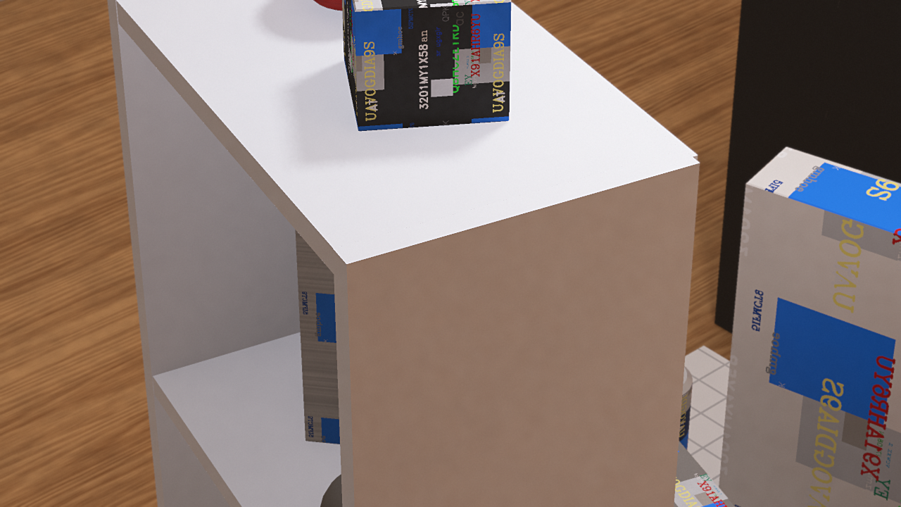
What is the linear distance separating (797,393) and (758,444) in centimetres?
6.0

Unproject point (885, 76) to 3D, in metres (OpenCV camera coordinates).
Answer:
(0.557, -0.227, 2.718)

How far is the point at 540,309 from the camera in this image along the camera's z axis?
0.990 meters

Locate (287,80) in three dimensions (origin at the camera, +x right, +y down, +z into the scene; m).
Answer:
(-0.081, -0.086, 1.059)

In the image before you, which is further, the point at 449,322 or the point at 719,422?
the point at 719,422

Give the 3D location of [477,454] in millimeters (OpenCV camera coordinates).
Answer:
(13, 96, 1018)

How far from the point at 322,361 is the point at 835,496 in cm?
44.1

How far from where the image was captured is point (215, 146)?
121.0cm

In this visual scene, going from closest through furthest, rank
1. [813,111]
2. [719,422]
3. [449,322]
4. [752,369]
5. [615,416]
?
[449,322] < [615,416] < [752,369] < [719,422] < [813,111]

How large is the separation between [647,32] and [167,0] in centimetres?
287.3

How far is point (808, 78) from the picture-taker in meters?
2.824

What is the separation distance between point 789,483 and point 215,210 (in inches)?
18.83

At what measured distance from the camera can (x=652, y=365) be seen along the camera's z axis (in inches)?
41.16

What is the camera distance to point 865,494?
143.6 centimetres

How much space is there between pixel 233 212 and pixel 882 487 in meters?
0.491

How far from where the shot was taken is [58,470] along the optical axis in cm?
287.9

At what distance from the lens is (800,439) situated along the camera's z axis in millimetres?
1446

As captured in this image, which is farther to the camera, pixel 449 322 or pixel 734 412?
pixel 734 412

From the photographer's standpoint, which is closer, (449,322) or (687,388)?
(449,322)

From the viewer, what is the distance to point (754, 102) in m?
2.920

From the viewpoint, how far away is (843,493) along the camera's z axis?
1.447m

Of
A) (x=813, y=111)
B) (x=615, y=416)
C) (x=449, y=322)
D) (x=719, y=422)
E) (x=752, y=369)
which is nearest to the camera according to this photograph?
(x=449, y=322)

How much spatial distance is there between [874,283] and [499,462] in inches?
16.26
